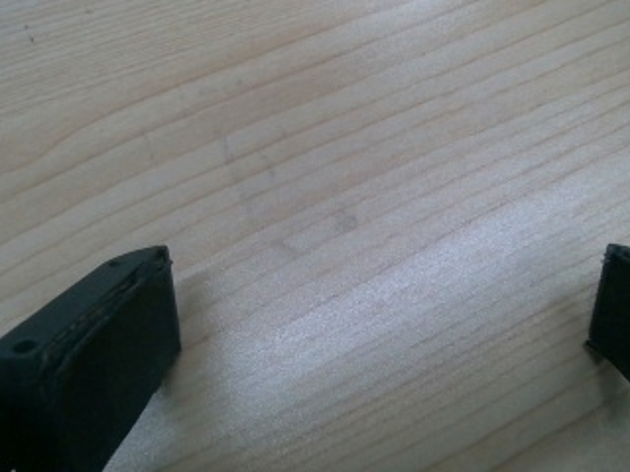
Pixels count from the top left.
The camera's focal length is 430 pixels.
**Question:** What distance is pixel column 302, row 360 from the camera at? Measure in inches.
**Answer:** 3.8

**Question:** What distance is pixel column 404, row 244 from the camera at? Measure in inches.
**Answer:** 4.1

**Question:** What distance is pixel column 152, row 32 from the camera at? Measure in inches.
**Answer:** 5.3

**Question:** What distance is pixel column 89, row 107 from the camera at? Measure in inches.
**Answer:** 5.0

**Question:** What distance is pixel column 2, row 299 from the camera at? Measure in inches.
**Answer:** 4.2

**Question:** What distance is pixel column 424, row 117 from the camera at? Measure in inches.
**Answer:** 4.6

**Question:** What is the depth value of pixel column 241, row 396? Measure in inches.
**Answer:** 3.7

